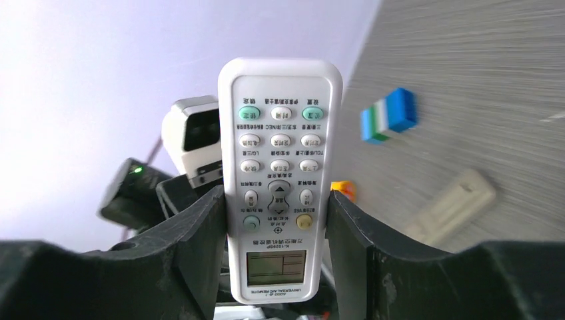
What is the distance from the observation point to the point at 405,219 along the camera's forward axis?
0.45 m

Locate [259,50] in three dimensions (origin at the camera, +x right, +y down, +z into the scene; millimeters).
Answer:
(-58, -260, 676)

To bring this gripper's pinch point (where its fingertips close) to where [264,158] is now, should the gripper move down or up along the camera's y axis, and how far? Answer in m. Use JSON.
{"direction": "up", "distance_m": 0.018}

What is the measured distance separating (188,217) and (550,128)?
0.39m

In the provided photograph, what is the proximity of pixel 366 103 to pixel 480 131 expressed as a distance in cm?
25.9

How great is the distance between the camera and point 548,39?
1.099ft

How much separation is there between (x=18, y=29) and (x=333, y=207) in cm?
69.4

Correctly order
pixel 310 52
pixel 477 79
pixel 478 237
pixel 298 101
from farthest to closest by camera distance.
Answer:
pixel 310 52, pixel 477 79, pixel 478 237, pixel 298 101

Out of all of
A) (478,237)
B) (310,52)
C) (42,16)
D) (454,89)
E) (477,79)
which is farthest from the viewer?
(310,52)

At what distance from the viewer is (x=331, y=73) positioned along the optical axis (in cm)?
11.2

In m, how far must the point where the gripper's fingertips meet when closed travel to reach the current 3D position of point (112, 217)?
0.22

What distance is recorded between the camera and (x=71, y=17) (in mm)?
542

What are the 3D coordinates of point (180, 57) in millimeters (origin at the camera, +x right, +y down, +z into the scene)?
(-226, -226, 628)

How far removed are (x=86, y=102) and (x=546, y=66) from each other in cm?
76.3

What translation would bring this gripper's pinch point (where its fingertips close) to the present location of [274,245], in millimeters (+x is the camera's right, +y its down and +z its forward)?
(-2, 25, -8)

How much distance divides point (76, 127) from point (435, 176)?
27.32 inches

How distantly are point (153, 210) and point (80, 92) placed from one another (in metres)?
0.46

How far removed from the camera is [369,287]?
7.8cm

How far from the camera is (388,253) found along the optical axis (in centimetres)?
6.6

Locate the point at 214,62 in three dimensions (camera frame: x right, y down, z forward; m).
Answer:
(-0.158, -0.224, 0.654)

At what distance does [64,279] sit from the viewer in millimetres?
41

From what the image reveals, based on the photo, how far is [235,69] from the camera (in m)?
0.11

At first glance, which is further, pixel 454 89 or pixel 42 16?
pixel 42 16

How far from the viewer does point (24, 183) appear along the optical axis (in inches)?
23.76

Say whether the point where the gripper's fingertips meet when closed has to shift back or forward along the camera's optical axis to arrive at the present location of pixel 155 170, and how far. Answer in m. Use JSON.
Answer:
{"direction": "forward", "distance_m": 0.152}

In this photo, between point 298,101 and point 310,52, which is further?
point 310,52
